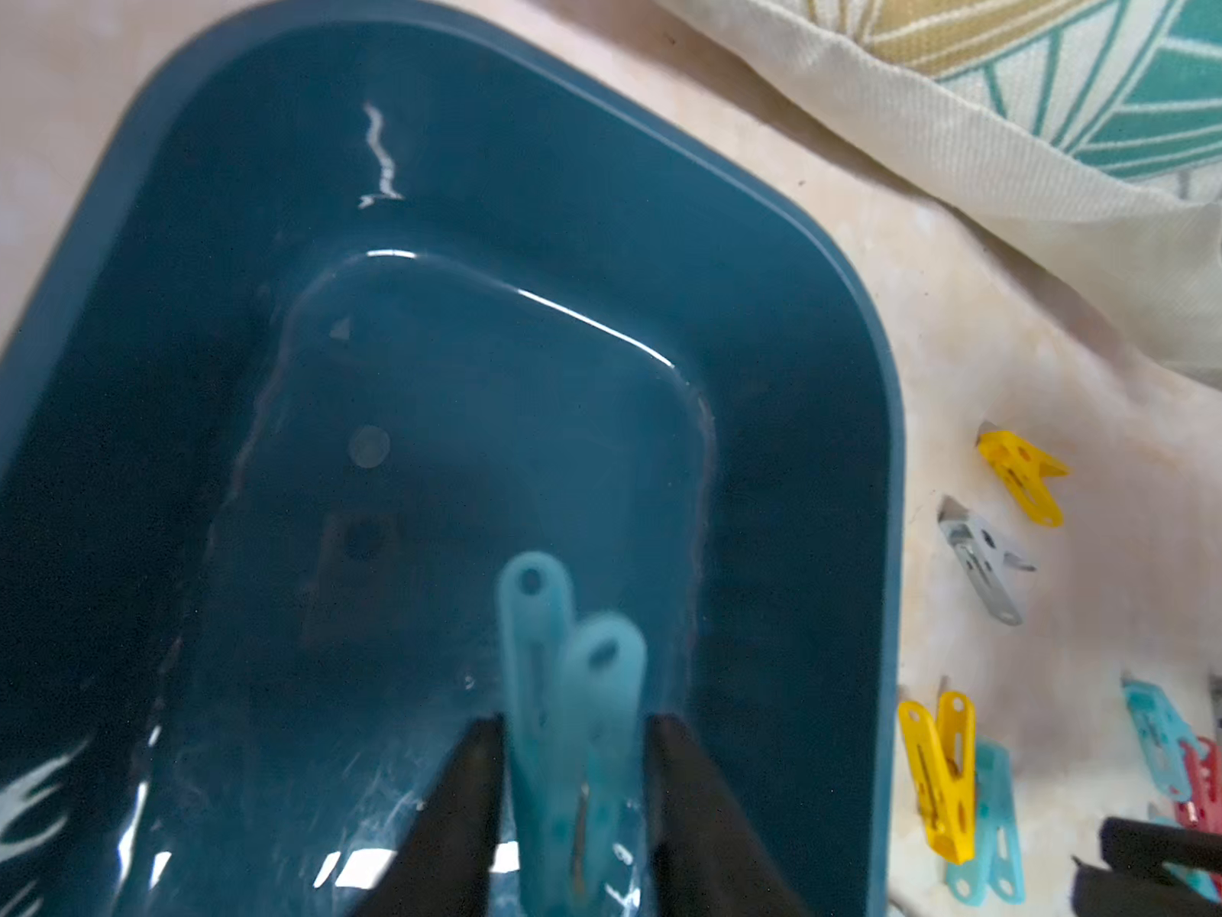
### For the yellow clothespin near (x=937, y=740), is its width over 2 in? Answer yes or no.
No

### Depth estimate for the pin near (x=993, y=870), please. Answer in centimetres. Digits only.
21.1

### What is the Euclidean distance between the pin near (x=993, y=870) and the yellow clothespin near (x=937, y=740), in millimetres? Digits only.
68

